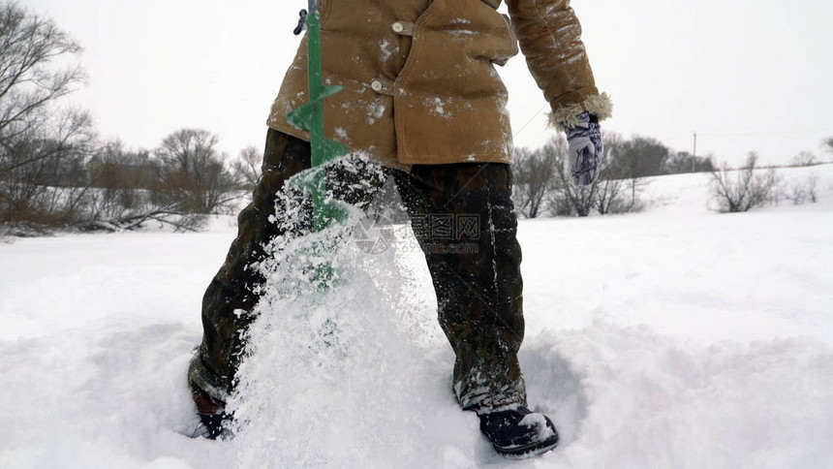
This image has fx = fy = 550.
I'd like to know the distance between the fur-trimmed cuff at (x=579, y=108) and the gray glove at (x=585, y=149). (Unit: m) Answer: 0.12 meters
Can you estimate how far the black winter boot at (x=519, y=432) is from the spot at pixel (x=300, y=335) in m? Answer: 0.58 meters
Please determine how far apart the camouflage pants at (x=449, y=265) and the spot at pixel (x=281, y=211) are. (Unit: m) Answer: 0.46 meters
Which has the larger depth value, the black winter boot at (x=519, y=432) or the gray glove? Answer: The gray glove
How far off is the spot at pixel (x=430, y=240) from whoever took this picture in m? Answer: 1.47 meters
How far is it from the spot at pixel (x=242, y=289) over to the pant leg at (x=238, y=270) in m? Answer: 0.05 meters
